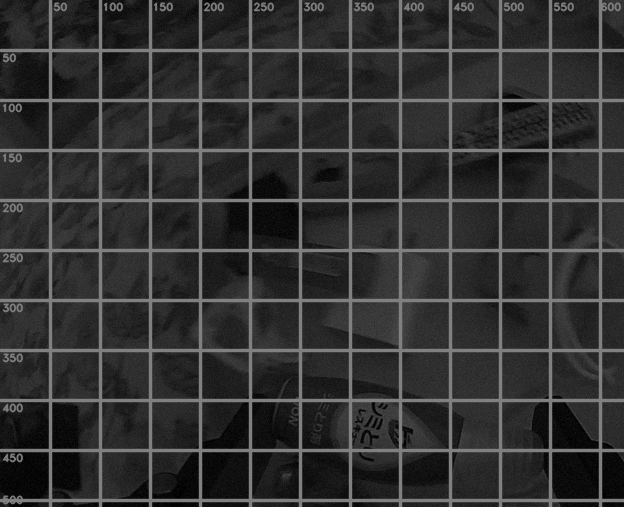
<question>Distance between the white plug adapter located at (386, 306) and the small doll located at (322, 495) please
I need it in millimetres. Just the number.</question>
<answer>86</answer>
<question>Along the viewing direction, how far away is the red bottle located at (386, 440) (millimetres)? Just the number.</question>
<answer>99</answer>
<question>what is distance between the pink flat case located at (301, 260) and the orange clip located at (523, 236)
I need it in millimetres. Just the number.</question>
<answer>99</answer>
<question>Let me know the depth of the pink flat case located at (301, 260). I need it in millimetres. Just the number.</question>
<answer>189</answer>
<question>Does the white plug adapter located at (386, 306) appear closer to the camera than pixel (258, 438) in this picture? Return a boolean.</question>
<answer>False</answer>
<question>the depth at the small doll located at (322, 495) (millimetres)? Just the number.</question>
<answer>153</answer>
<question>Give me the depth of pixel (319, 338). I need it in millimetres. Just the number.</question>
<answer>212</answer>
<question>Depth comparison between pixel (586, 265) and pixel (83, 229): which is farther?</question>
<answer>pixel (83, 229)</answer>
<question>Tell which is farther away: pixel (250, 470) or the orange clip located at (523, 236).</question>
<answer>orange clip located at (523, 236)</answer>
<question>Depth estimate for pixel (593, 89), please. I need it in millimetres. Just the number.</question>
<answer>197</answer>
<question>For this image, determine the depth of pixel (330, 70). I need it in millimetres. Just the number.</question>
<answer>311</answer>
